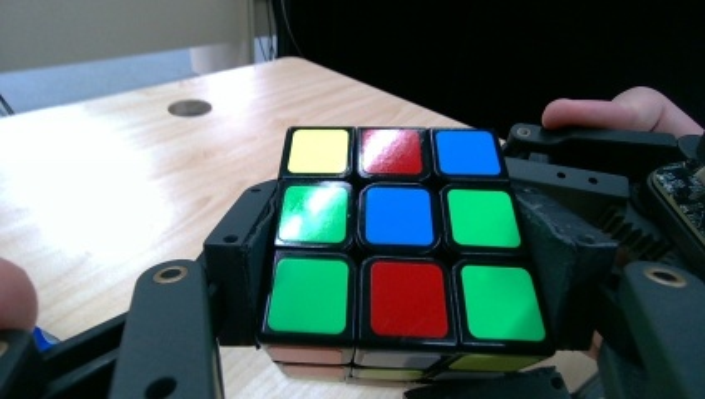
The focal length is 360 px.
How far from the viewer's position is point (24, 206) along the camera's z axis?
0.272m

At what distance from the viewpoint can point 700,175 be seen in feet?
0.386

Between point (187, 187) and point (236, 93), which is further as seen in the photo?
point (236, 93)

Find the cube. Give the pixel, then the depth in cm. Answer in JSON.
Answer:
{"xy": [396, 246], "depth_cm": 8.4}

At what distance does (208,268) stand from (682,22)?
1.041 metres

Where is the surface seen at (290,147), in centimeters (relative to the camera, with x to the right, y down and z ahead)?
(-1.8, -1.5, 10.2)

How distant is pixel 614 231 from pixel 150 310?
0.144 m

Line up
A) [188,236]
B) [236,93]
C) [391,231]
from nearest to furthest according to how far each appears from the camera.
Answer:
[391,231], [188,236], [236,93]

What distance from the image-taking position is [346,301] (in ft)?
0.254

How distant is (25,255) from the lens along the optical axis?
0.777 ft

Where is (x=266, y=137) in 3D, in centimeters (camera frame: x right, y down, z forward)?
(-9.4, -6.9, 39.6)

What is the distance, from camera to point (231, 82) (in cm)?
50.7

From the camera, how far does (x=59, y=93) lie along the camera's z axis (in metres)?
1.300

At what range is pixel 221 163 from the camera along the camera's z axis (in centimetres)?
34.6

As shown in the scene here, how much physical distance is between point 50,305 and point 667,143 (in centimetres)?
31.4

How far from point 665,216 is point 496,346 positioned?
0.282ft

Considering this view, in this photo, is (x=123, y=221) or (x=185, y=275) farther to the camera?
(x=123, y=221)

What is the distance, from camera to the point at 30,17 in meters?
1.149
